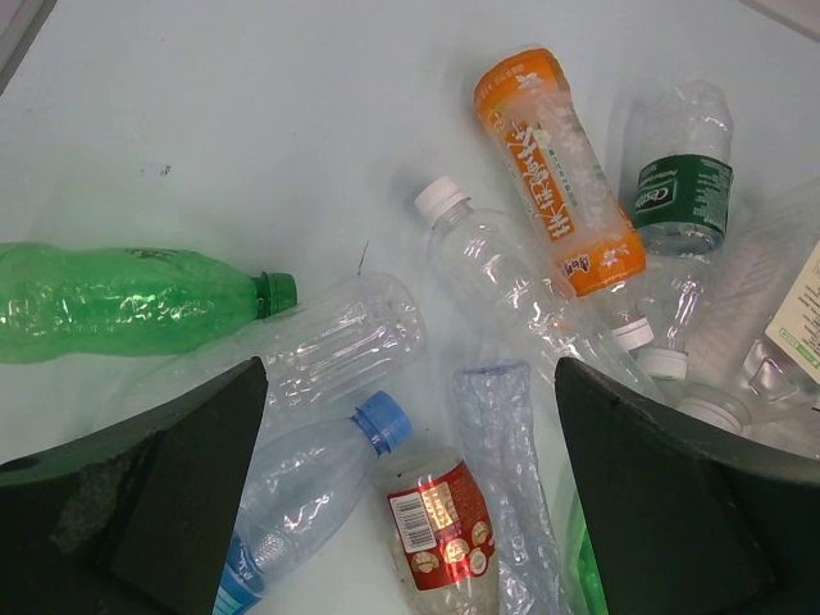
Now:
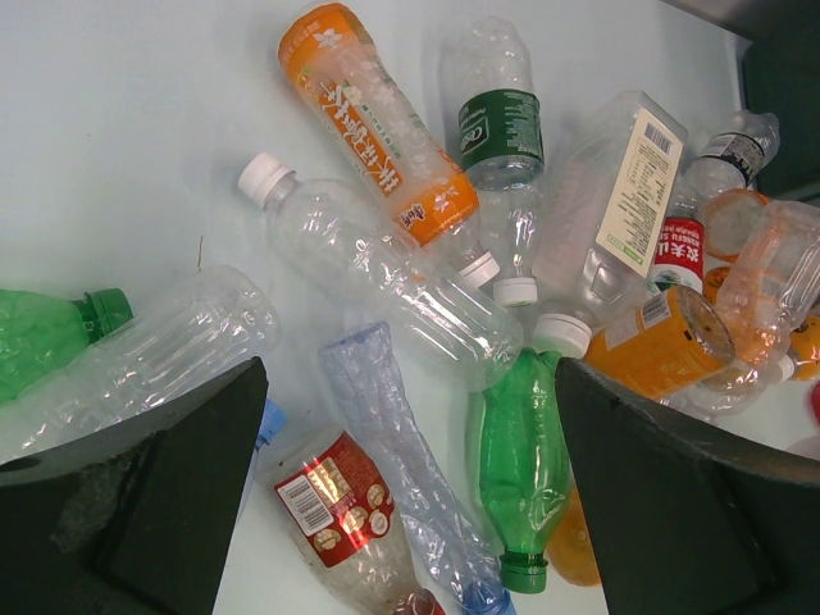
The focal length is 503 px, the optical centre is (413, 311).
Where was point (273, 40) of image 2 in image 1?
[472, 73]
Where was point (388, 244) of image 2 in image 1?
[548, 287]
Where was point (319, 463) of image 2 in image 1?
[434, 485]
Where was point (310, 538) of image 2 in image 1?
[409, 556]
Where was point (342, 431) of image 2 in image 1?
[461, 459]
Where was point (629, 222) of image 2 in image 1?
[810, 319]
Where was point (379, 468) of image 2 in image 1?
[488, 506]
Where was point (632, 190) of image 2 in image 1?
[818, 284]
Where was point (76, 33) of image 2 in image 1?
[308, 47]
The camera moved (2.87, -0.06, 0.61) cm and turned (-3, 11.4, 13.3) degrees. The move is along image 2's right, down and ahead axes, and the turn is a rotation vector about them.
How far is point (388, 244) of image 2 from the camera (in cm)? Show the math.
Match in image 1: (548, 287)
Lens distortion: small
With the camera's turn undone = (548, 287) rotated by (3, -11.4, -13.3) degrees = (434, 244)
Shift in x = 434 - 388 = 46 px
Pixels from centre = 434 - 413 = 21 px
Depth = (focal length * move right - pixels from centre * move ahead) / shift = (503 * 2.87 - 21 * 0.61) / 46 = (1443.61 - 12.81) / 46 = 1430.8 / 46 = 31.1 cm
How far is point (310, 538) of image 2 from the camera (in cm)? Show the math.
Match in image 1: (409, 556)
Lens distortion: small
With the camera's turn undone = (409, 556) rotated by (3, -11.4, -13.3) degrees = (363, 533)
Shift in x = 363 - 310 = 53 px
Pixels from centre = 363 - 413 = -50 px
Depth = (focal length * move right - pixels from centre * move ahead) / shift = (503 * 2.87 - (-50) * 0.61) / 53 = (1443.61 - (-30.5)) / 53 = 1474.11 / 53 = 27.8 cm
